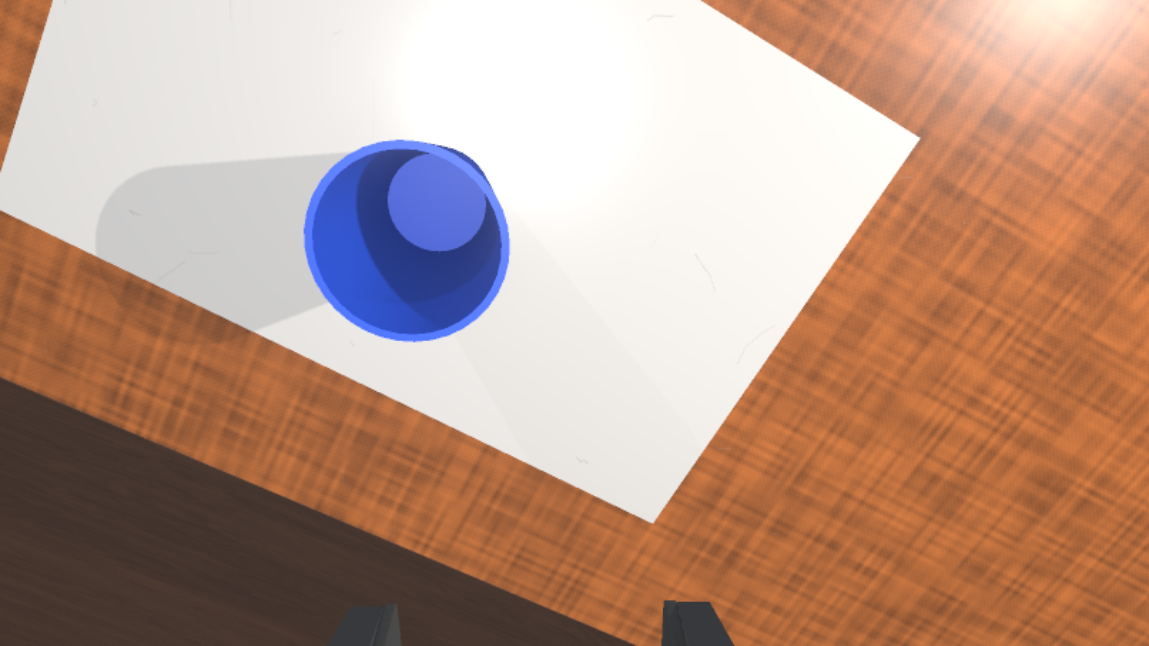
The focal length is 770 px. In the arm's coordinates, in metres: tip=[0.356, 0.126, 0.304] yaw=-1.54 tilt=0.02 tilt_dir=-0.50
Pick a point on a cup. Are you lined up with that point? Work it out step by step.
Cup: at (406, 240)
Going straight down, the gripper lands at: (535, 241)
Gap right in the image ≈ -0.061 m
Gap up in the image ≈ 0.003 m
Image right, in the arm's axes = (cos(yaw), sin(yaw)) = (cos(-1.54), sin(-1.54)) = (0.031, -1.000)
Image up, in the arm's axes = (-sin(yaw), cos(yaw)) = (1.000, 0.031)
Move = gap right × image right + gap up × image up = -0.061 × (0.031, -1.000) + 0.003 × (1.000, 0.031) = (0.001, 0.061) m
Goal = tip + move = (0.356, 0.126) + (0.001, 0.061) = (0.357, 0.187) m
Distance to move = √(0.001² + 0.061²) = 0.061 m
Lined up (within 0.02 m)? 0.061 ≥ 0.02, so no
